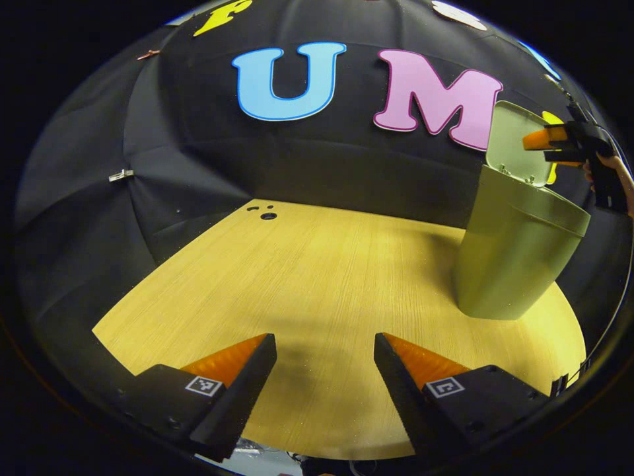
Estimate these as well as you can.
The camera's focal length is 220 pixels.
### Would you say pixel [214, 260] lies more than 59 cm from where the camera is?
No

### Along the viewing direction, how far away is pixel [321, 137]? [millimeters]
It's about 528 mm away.

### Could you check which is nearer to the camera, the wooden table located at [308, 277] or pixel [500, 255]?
Pixel [500, 255] is the nearer one.

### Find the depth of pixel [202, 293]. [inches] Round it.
Depth: 14 in.

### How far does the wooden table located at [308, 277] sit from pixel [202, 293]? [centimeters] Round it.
~22 cm

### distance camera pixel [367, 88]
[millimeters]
Somewhere near 402 mm.

